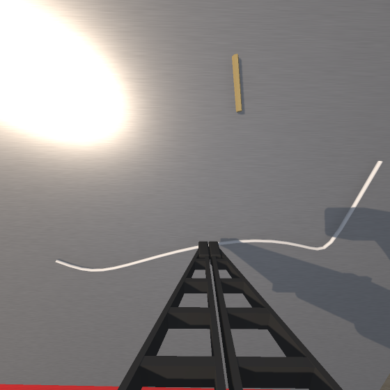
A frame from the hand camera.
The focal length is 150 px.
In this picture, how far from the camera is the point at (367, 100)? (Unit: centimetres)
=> 11
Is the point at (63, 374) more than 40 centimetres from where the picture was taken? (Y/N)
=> N
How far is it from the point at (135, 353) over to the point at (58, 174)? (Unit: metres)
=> 0.24
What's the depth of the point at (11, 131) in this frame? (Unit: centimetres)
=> 12
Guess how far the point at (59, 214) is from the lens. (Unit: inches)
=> 6
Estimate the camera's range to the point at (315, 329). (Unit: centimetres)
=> 18
